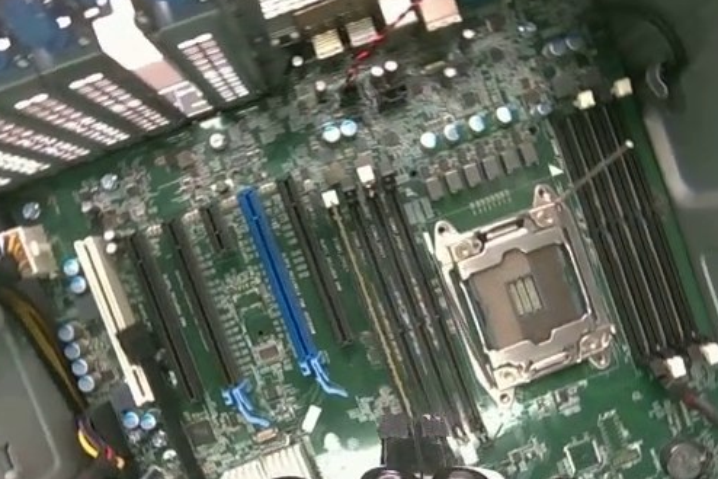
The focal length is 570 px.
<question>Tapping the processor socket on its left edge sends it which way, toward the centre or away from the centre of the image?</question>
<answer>away from the centre</answer>
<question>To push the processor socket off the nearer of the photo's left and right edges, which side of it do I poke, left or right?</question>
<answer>left</answer>
